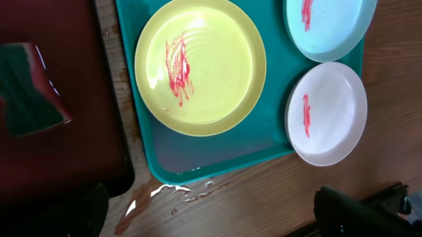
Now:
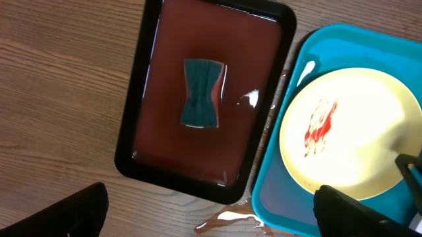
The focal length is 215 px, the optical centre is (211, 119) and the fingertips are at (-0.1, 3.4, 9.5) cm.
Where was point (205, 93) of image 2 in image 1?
[22, 88]
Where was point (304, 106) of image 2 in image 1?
[153, 56]
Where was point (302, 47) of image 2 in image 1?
out of view
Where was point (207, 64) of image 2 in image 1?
[0, 51]
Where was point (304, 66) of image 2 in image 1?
[130, 13]
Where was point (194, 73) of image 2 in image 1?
out of view
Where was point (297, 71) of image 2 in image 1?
[124, 22]
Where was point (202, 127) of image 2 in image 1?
[48, 128]
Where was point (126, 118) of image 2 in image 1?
out of view
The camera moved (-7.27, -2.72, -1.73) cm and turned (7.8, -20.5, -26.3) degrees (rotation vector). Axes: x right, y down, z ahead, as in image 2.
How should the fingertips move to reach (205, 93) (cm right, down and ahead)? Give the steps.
Same point in image 1: (22, 88)
Lens distortion: small
With the camera's turn undone = (22, 88) rotated by (-7.8, 20.5, 26.3) degrees = (149, 71)
Disparity in x = 149 - 205 = -56 px
Pixels from centre = 149 - 211 = -62 px
Depth = (focal length * move right - pixels from centre * move ahead) / disparity = (215 * (-7.27) - (-62) * (-1.73)) / (-56) = (-1563.05 - 107.26) / (-56) = -1670.31 / (-56) = 29.8 cm
Right of the camera = (x - centre x) * depth / focal length = (205 - 211) * 29.8 / 215 = -0.8 cm
Down from the camera = (y - centre y) * depth / focal length = (93 - 119) * 29.8 / 215 = -3.6 cm
From the fingertips = (right, down, depth) - fingertips = (-0.8, -3.6, 29.8) - (-0.1, 3.4, 9.5) = (-0.7, -7.0, 20.3) cm
Would the fingertips close on that exact spot? no
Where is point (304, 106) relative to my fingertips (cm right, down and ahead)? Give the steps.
Same point in image 1: (153, 56)
Lens distortion: small
With the camera's turn undone = (153, 56) rotated by (-7.8, 20.5, 26.3) degrees = (255, 85)
Disparity in x = 255 - 304 = -49 px
Pixels from centre = 255 - 211 = 44 px
Depth = (focal length * move right - pixels from centre * move ahead) / disparity = (215 * (-7.27) - 44 * (-1.73)) / (-49) = (-1563.05 - (-76.12)) / (-49) = -1486.93 / (-49) = 30.3 cm
Right of the camera = (x - centre x) * depth / focal length = (304 - 211) * 30.3 / 215 = 13.1 cm
Down from the camera = (y - centre y) * depth / focal length = (106 - 119) * 30.3 / 215 = -1.8 cm
From the fingertips = (right, down, depth) - fingertips = (13.1, -1.8, 30.3) - (-0.1, 3.4, 9.5) = (13.2, -5.2, 20.8) cm
Would the fingertips close on that exact spot? no
